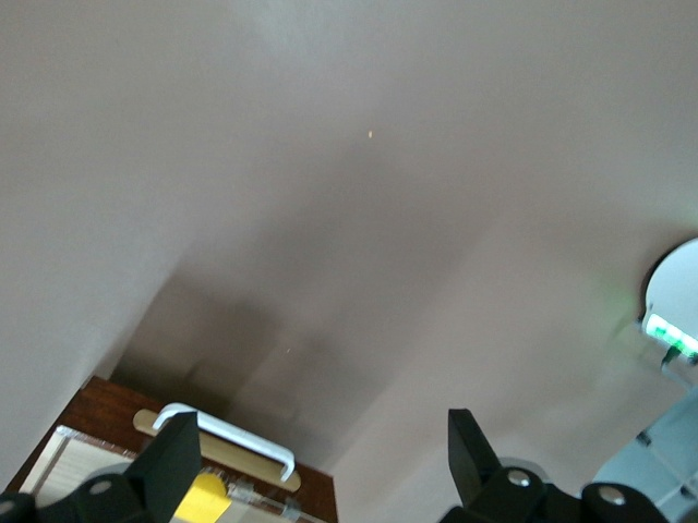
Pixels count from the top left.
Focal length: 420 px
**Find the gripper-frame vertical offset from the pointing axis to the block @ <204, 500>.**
24.0 cm down.

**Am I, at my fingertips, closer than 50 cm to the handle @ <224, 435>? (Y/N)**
Y.

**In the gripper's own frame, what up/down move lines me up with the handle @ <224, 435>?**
16.3 cm down.

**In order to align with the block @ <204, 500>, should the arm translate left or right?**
Left.

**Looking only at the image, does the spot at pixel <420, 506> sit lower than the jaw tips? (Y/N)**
Y.

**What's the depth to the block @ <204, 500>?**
46.8 cm.

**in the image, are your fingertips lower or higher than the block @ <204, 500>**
Higher.

